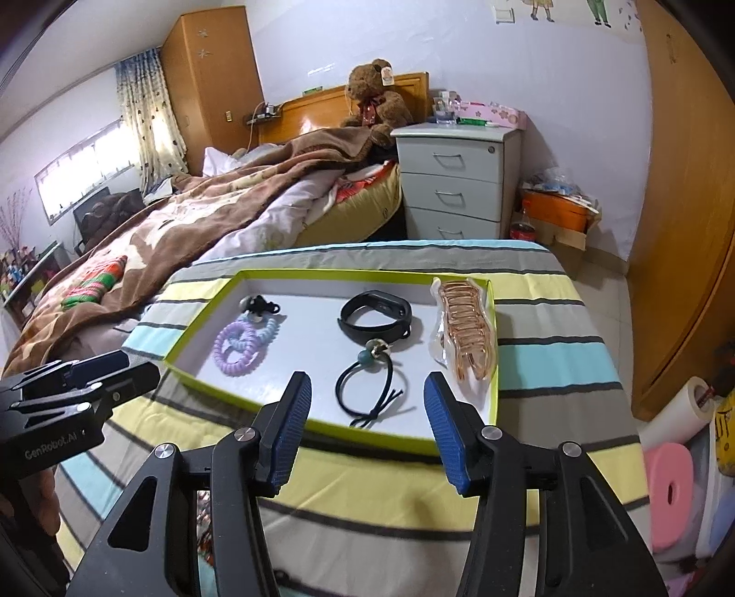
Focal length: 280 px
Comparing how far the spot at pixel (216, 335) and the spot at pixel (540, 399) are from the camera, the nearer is the spot at pixel (540, 399).
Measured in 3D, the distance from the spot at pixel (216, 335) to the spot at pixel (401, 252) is 24 centimetres.
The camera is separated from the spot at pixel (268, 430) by 8 centimetres.
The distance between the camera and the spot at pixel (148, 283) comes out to 53 centimetres.
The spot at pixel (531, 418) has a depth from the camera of 16 centimetres.
